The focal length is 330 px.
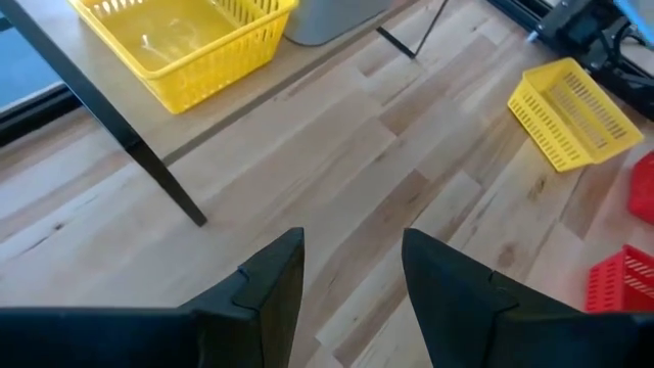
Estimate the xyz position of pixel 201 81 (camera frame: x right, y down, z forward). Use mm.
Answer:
(-82, -68, 213)

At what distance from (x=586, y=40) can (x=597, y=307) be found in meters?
0.451

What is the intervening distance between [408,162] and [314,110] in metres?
0.139

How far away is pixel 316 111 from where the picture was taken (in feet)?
1.428

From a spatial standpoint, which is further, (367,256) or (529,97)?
(529,97)

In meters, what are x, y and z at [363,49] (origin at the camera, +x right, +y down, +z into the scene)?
(0.051, -0.207, 0.498)

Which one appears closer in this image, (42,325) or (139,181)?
(42,325)

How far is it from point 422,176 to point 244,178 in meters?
0.221

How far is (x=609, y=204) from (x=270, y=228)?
473mm

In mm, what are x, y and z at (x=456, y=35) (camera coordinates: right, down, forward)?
(215, -256, 556)

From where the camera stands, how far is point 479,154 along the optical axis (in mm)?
457

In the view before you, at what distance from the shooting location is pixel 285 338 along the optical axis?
0.254ft

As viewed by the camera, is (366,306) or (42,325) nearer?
(42,325)

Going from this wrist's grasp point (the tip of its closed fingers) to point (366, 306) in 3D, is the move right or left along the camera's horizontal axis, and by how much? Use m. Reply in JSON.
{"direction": "right", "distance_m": 0.029}

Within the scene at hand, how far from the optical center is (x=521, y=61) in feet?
1.837

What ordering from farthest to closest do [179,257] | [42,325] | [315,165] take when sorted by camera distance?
[315,165] → [179,257] → [42,325]

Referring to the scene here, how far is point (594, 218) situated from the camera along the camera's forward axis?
1.471 feet

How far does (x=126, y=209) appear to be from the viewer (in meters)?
0.339

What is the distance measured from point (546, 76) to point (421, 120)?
0.211 metres

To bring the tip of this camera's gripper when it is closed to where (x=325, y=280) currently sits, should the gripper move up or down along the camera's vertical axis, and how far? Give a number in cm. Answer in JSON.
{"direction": "down", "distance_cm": 7.9}

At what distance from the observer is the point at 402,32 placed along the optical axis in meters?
0.532

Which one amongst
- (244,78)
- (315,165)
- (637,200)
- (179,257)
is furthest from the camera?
(637,200)

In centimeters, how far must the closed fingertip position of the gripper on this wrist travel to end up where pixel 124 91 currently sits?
21.0

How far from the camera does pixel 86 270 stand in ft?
1.015

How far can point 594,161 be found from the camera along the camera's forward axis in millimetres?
439

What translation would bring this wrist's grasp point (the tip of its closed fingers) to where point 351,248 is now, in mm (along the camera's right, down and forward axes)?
(14, 50, 257)

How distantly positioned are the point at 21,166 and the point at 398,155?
417 mm
